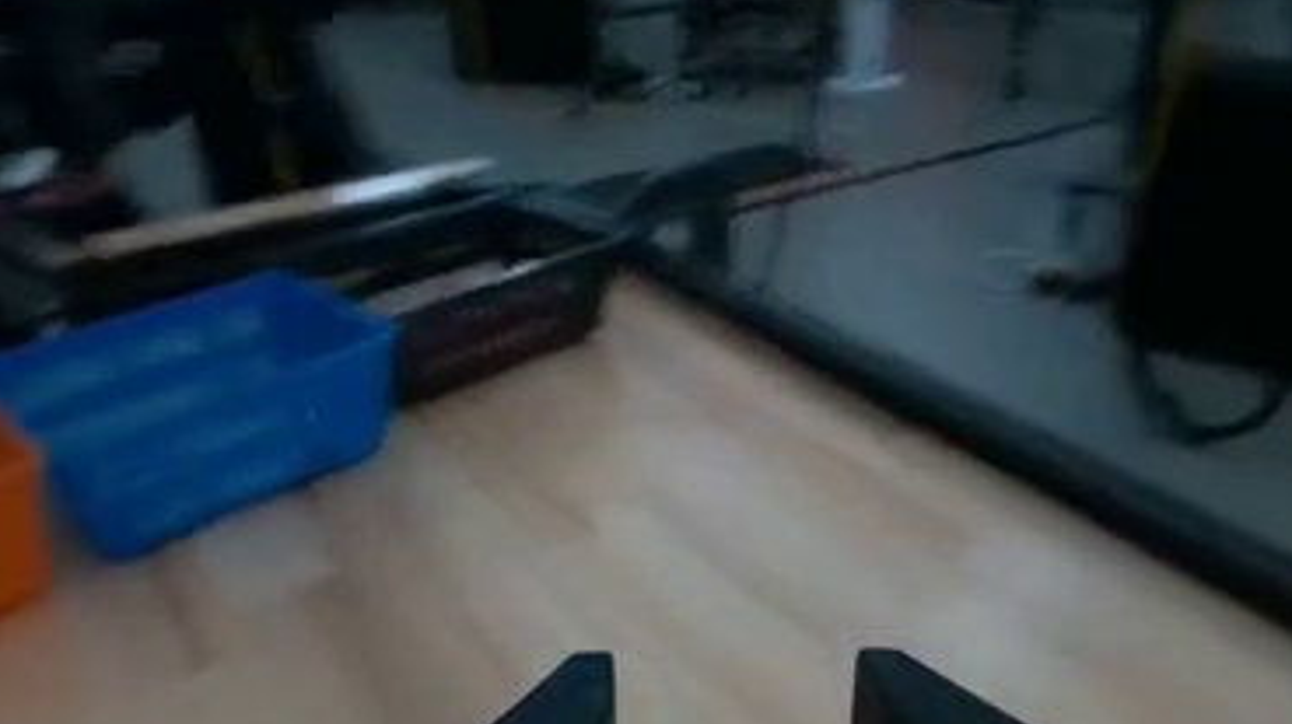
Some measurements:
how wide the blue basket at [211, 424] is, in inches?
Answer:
It's about 5.4 inches across.
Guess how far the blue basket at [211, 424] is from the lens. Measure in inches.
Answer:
Roughly 17.2 inches from the viewpoint.
